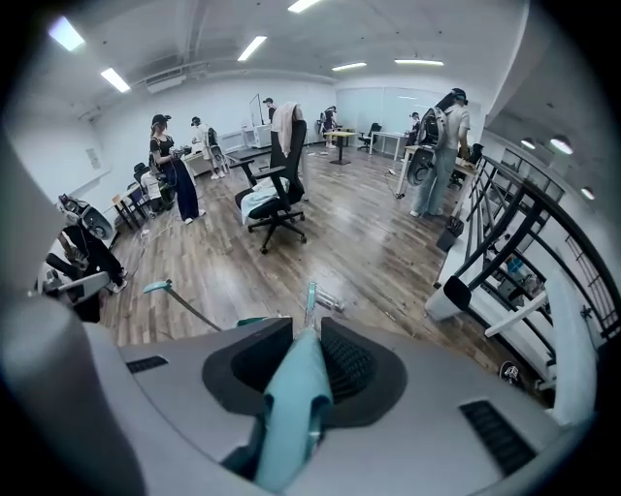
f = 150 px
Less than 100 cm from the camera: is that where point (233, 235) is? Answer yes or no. no
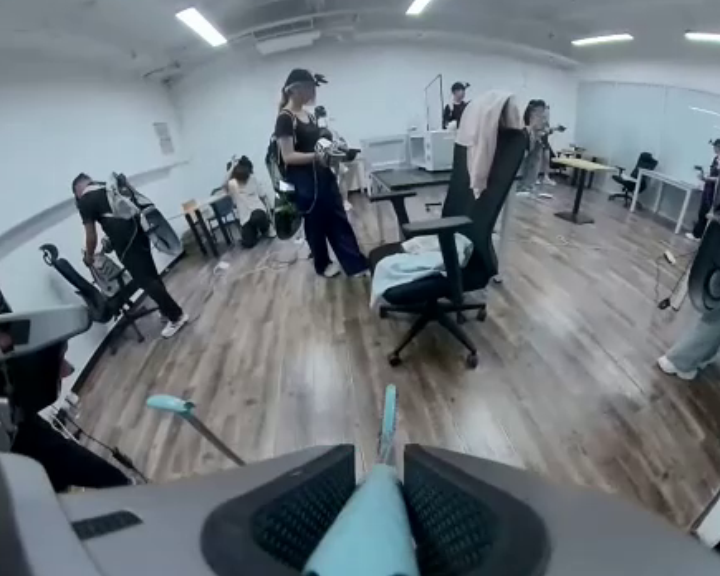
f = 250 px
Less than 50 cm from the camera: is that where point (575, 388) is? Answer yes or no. no
